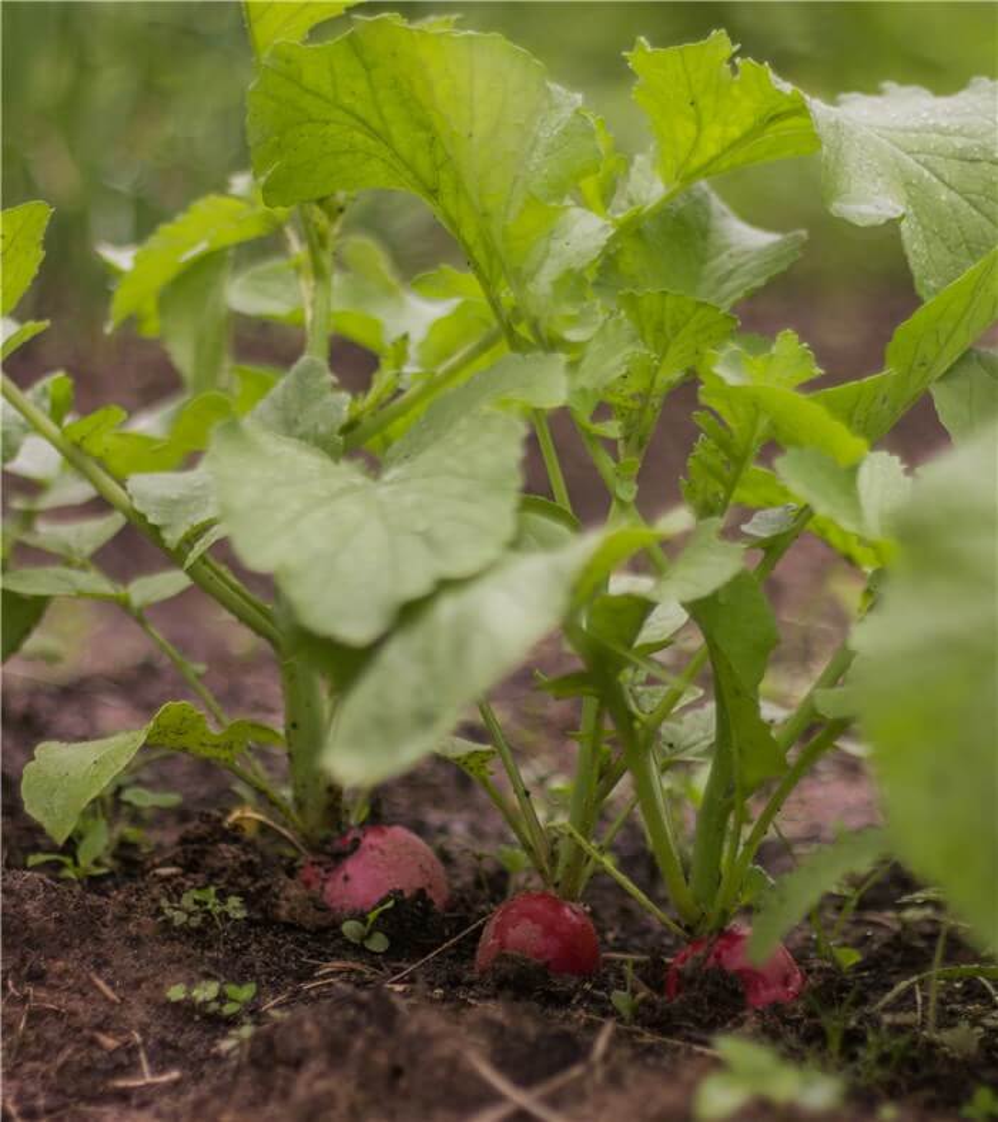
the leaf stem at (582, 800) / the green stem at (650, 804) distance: 2.1 centimetres
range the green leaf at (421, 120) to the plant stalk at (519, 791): 14.0 centimetres
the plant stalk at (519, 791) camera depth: 43.0 centimetres
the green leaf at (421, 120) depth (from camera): 40.1 centimetres
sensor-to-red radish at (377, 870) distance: 45.2 centimetres
